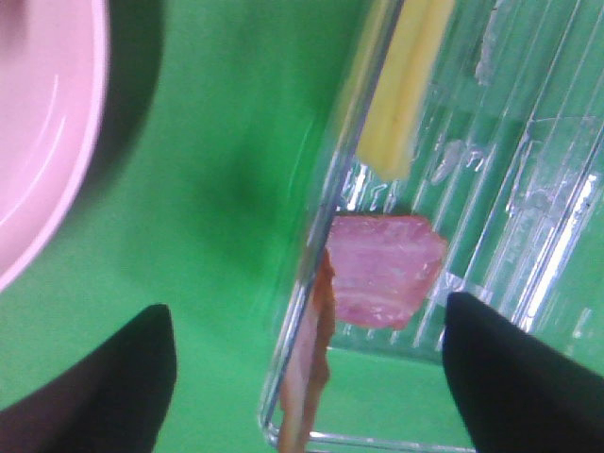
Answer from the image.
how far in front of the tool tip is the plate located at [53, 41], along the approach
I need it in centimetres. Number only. 5.1
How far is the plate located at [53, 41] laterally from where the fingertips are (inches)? left: 2.9
